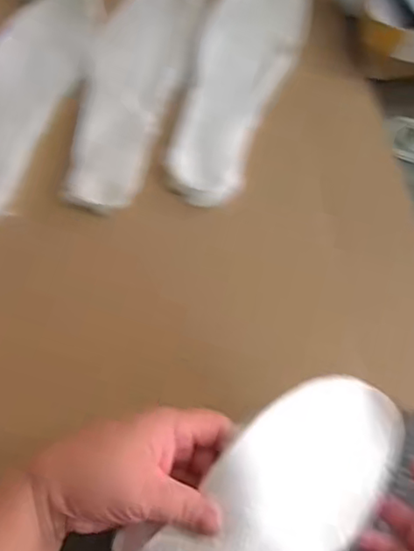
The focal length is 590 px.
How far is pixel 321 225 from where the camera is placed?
1.973 feet

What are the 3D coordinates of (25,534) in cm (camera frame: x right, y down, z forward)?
(-10.3, 14.8, 36.5)

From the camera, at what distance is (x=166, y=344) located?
1.937 ft

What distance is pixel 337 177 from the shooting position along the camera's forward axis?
0.605 m

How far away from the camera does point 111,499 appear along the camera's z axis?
0.356 m

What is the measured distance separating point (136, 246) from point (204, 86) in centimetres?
17.8

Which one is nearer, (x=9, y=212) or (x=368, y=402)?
(x=368, y=402)

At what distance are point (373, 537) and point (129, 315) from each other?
28.3 centimetres

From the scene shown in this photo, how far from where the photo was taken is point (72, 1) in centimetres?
61.8

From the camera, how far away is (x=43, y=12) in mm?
623

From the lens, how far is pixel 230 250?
1.988ft

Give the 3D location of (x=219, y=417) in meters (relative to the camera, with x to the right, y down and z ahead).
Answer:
(0.009, 0.093, 0.404)

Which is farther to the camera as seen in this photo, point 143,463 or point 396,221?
point 396,221

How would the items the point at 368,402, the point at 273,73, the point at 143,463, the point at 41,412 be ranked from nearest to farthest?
1. the point at 143,463
2. the point at 368,402
3. the point at 41,412
4. the point at 273,73

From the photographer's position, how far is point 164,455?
38.7 cm

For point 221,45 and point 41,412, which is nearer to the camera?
point 41,412

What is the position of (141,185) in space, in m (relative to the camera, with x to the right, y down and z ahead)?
(-0.064, -0.088, 0.579)

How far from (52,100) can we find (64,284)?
192 millimetres

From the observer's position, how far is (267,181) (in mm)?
604

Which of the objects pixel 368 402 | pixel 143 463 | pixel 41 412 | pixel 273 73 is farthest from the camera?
pixel 273 73

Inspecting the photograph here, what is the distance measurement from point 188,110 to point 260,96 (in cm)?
7.6

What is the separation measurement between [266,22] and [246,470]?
1.489 ft

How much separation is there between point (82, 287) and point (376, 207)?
0.302 meters
